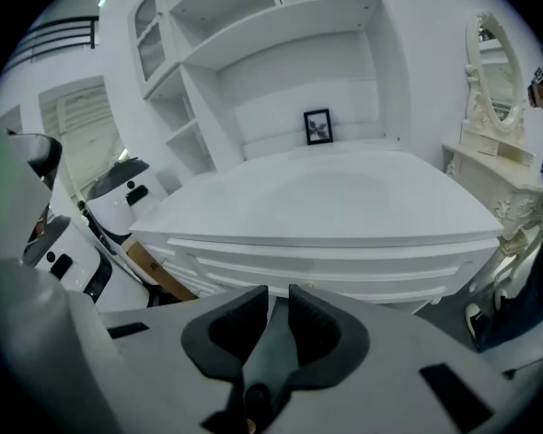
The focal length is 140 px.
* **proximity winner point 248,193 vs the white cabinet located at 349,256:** white cabinet located at 349,256
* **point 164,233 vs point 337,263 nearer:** point 337,263
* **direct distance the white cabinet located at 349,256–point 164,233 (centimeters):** 37.6
